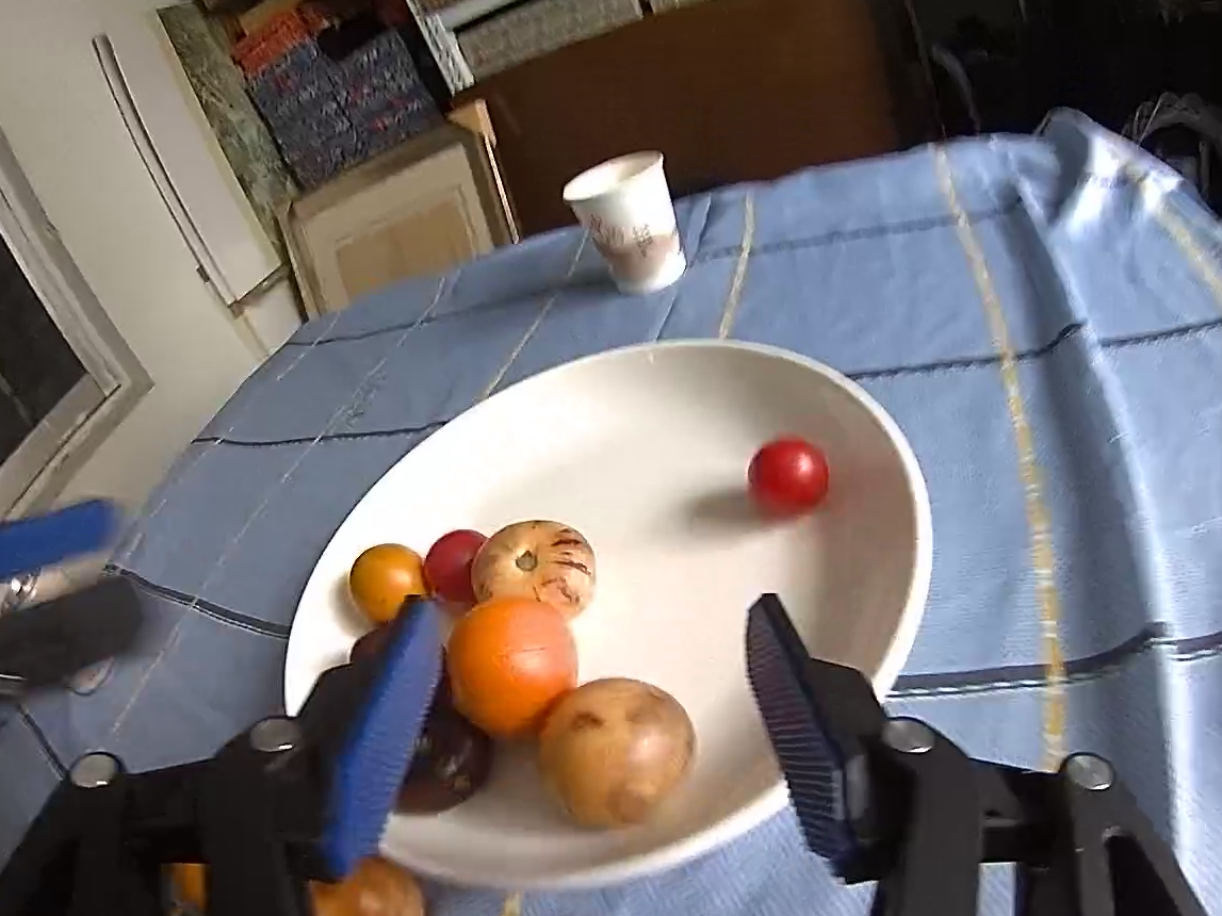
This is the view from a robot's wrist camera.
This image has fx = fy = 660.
Pretend the robot grabs the red tomato near <789, 472> and brings it to the tangerine near <511, 650>. Does the gripper carry it left or right in the frame? Left.
What is the camera-frame offset (left/right, up/down, forward/back) of the tan fruit near <535, 559> relative to the plate near <635, 443>? Left 4.1 centimetres, down 4.2 centimetres and back 7.9 centimetres.
i need to know: does the plate near <635, 443> go farther from the camera or closer to the camera when it's moved to the tangerine near <511, 650>? Closer.
Which direction on screen, down or up, brings the plate near <635, 443> to the tangerine near <511, 650>? Down.
Does the red tomato near <789, 472> have a width below 2 centimetres? Nope.
